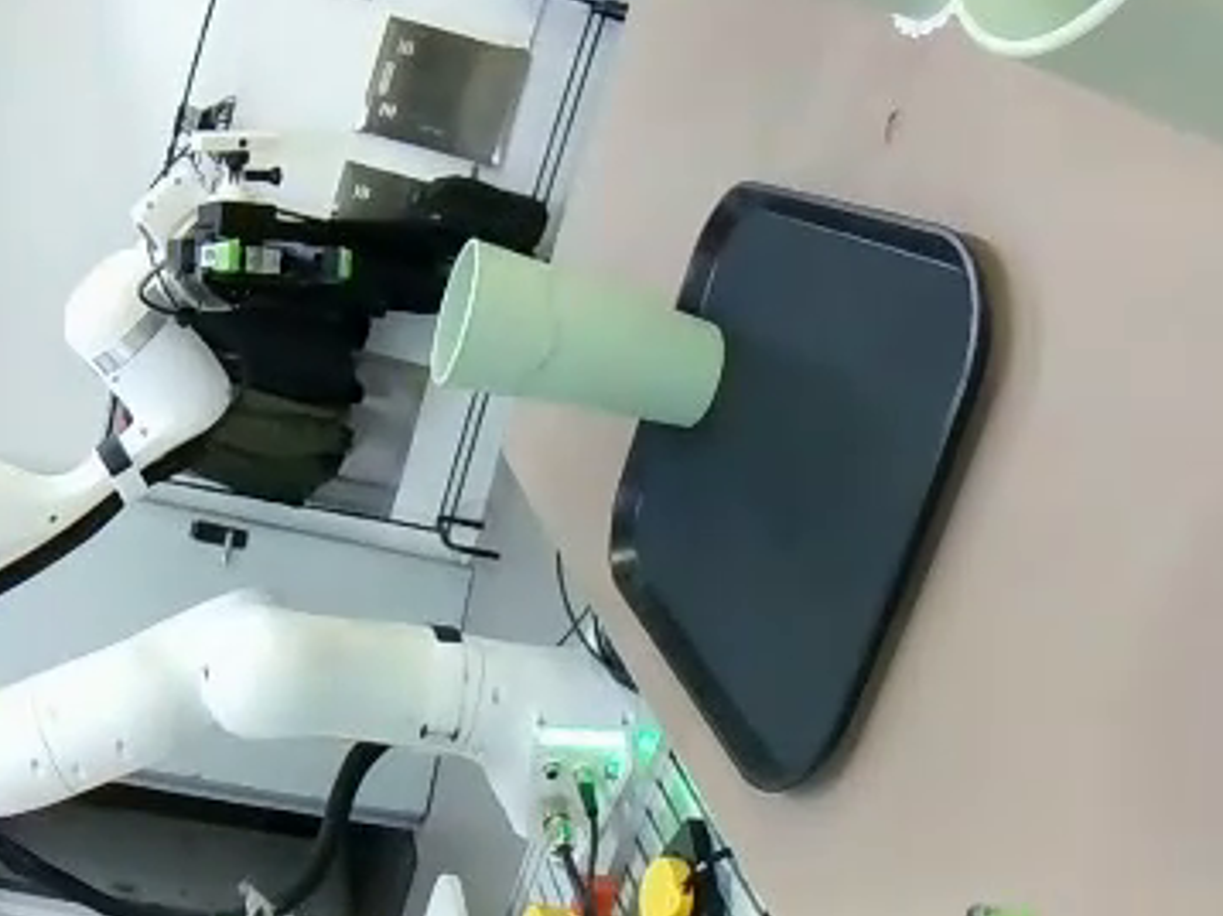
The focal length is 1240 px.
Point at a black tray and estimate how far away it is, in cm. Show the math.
Pixel: (777, 524)
Edges: (711, 726), (873, 214)
Size in pixels = √((873 - 711)² + (726 - 214)²) = 537 px
Real size ≈ 26.5 cm
Distance = focal length × real size / size in pixels = 1240 × 26.5 / 537 = 61.2 cm
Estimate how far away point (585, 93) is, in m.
4.179
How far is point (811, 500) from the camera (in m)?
0.589
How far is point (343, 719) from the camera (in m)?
1.016
